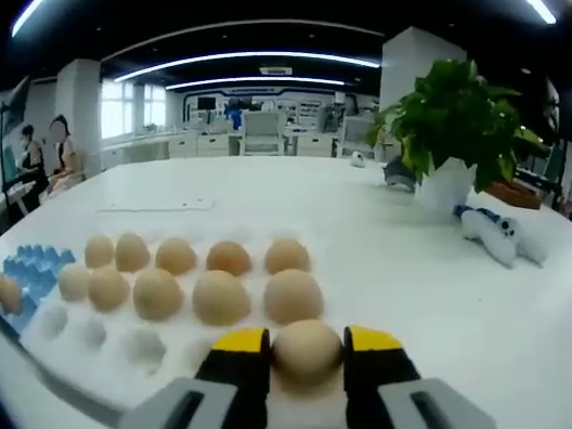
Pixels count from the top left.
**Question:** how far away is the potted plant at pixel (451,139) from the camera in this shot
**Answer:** 30.1 cm

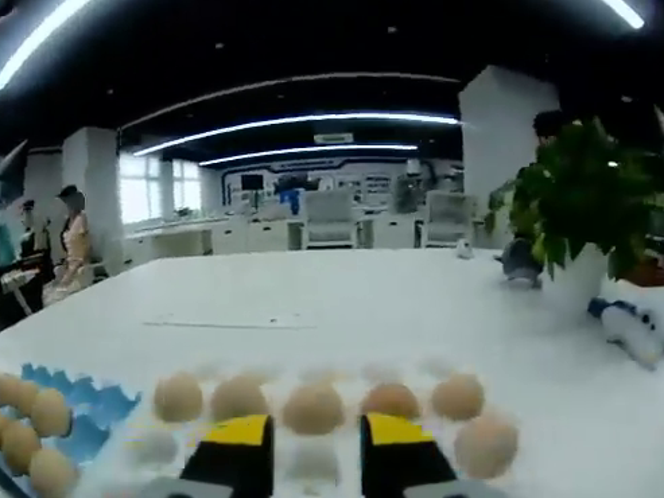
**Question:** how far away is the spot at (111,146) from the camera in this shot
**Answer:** 324.2 cm

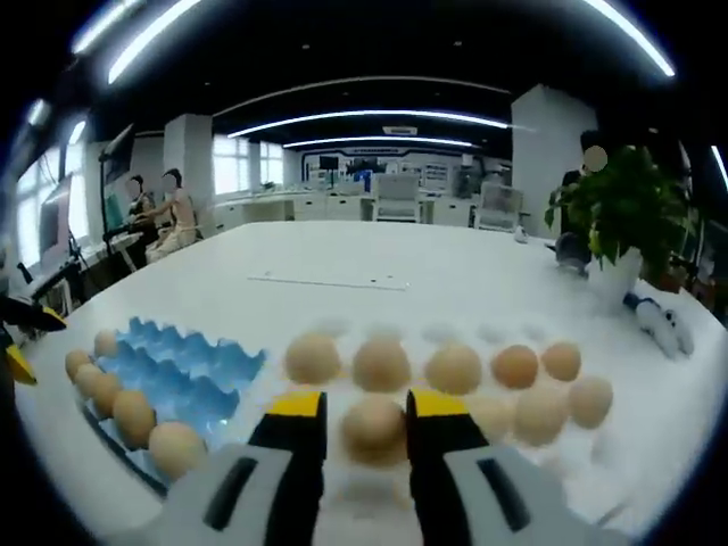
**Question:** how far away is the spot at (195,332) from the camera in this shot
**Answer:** 18.9 cm

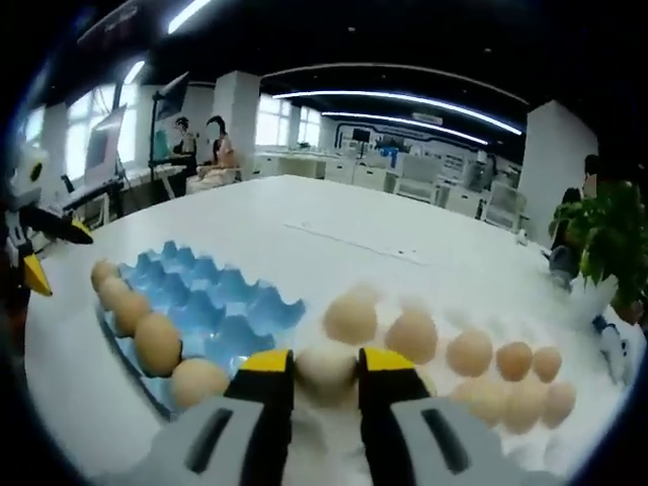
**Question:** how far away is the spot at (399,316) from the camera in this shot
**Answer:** 15.1 cm

